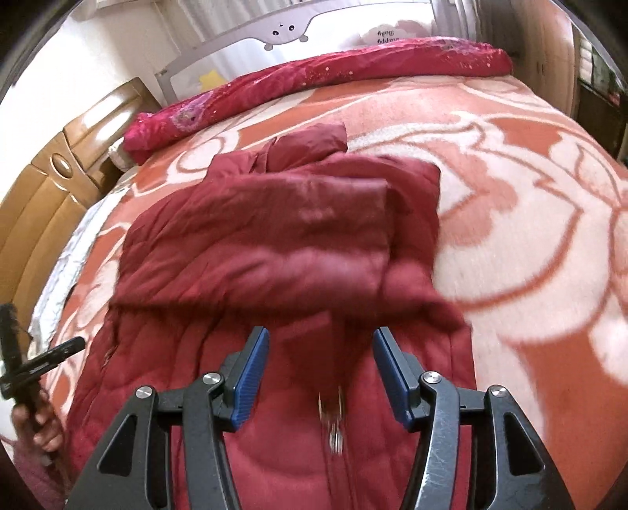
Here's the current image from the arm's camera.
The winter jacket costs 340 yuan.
### depth of the rolled magenta quilt seen at column 314, row 70
61.4 cm

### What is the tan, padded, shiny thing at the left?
A bed headboard

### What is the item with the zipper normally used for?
It is worn to keep the body warm.

### Tell me the distance between the rolled magenta quilt seen at column 314, row 70 and the point at column 240, row 396.
89.2 cm

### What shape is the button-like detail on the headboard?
Round

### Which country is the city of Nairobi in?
Nairobi is in Kenya.

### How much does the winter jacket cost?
340 yuan

